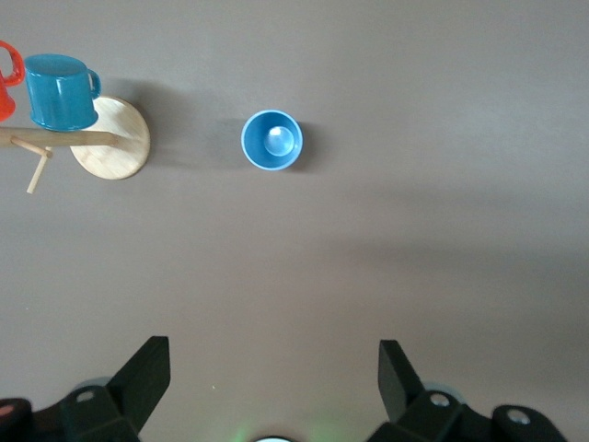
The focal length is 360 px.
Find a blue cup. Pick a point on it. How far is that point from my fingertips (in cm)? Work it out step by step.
Where the fingertips would meet: pixel (275, 359), depth ≈ 16.4 cm
Blue cup: pixel (62, 87), depth ≈ 41.5 cm
Forward = object depth - fingertip depth = 41.5 - 16.4 = 25.1 cm
Right of the fingertips ≈ -26.6 cm
Down from the fingertips ≈ -22.4 cm
Total distance = sqrt(forward^2 + right^2 + down^2) = sqrt(25.1^2 + (-26.6)^2 + (-22.4)^2) = 42.9 cm
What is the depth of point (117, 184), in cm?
59.6
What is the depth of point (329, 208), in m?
0.591
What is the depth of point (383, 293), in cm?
62.0
